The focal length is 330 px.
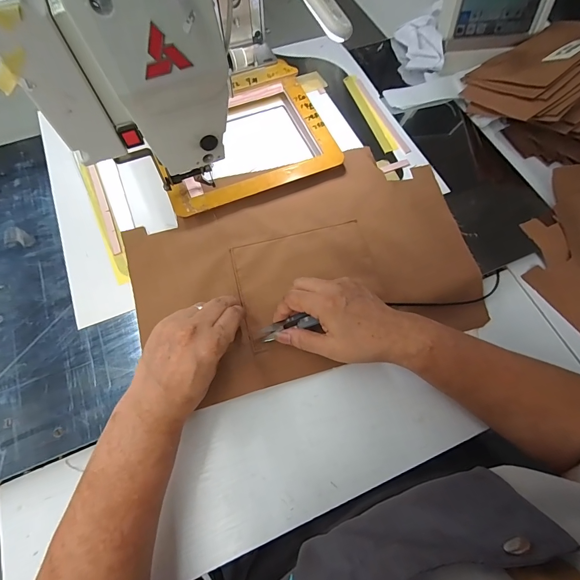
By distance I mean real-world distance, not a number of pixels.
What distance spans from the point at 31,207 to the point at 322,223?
38.7 cm

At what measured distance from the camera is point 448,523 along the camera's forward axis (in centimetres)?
21.8

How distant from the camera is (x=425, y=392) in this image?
36.5 centimetres

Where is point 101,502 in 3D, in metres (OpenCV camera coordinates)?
(-0.140, 0.158, 0.244)

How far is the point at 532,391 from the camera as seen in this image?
28.6 centimetres

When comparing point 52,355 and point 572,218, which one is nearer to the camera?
point 52,355

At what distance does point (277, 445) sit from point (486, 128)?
56.3 cm

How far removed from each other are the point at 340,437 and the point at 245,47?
571 millimetres

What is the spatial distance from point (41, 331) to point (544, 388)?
0.512 metres

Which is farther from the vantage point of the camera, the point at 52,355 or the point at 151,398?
the point at 52,355

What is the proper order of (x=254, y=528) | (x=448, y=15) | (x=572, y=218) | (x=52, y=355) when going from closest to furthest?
(x=254, y=528)
(x=52, y=355)
(x=572, y=218)
(x=448, y=15)

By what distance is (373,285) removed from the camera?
397 millimetres

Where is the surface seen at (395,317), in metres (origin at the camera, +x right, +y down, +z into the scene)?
(0.102, 0.027, 0.317)

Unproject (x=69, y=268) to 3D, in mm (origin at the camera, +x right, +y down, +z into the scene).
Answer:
(-272, -27, 403)

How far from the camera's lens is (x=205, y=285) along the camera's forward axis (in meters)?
0.395

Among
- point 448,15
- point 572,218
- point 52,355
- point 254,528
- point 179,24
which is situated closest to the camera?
point 179,24

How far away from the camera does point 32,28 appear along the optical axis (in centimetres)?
20.9

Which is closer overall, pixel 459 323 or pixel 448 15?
pixel 459 323

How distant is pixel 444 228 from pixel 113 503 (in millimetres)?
447

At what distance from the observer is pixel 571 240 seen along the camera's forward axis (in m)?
0.430

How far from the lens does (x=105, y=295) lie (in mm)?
389

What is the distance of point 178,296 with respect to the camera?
1.274 ft

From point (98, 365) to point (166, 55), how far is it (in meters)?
0.305
